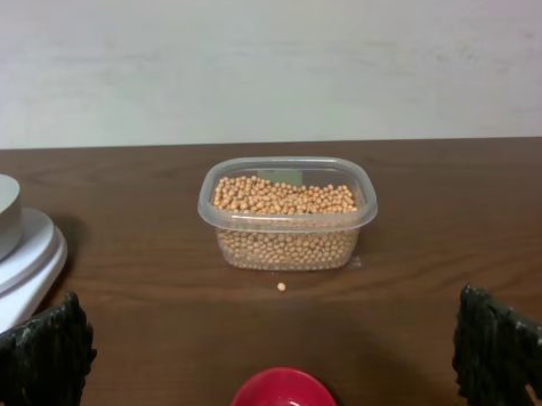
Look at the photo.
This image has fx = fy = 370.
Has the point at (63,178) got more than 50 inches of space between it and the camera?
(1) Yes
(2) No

(2)

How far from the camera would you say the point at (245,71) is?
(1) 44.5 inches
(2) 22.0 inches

(2)

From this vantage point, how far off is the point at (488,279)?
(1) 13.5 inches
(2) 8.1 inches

(1)

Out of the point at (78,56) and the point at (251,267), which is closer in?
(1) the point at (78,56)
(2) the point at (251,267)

(2)

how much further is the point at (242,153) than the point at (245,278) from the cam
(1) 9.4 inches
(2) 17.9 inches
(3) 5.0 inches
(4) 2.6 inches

(1)

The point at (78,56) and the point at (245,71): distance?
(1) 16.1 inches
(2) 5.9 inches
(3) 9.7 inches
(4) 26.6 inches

(3)

